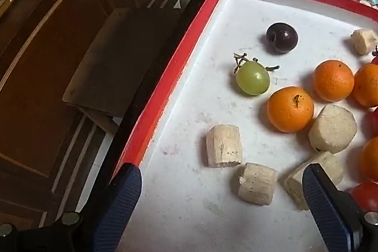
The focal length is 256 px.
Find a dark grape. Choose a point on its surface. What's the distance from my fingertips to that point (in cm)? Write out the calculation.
Where the fingertips would meet: pixel (221, 164), depth ≈ 13.1 cm
Dark grape: pixel (282, 38), depth ≈ 21.2 cm
Ahead = object depth − fingertip depth = 21.2 − 13.1 = 8.1 cm
Right of the fingertips ≈ 5.2 cm
Down from the fingertips ≈ -8.6 cm
Distance = √(ahead² + right² + down²) = √(8.1² + 5.2² + (-8.6)²) = 12.9 cm
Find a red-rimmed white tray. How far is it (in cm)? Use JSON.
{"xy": [179, 75], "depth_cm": 20.9}
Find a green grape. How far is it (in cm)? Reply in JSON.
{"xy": [252, 77], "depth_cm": 19.4}
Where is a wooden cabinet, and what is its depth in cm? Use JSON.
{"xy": [30, 65], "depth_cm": 61.3}
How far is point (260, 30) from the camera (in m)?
0.24
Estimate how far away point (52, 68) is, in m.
0.70
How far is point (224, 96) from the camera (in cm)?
21.1
